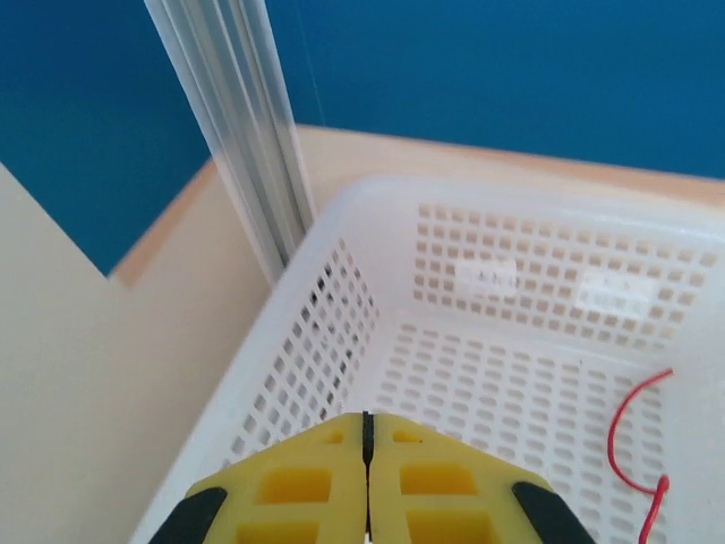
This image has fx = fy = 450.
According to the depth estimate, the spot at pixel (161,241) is 24.7 centimeters from the camera.
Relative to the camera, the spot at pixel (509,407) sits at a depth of 27.8 centimeters.
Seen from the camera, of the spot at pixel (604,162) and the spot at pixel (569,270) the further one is the spot at pixel (569,270).
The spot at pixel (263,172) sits 29.2 centimeters from the camera.
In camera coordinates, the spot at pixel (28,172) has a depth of 17.1 centimeters.
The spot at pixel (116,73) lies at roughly 19.7 centimeters from the camera.
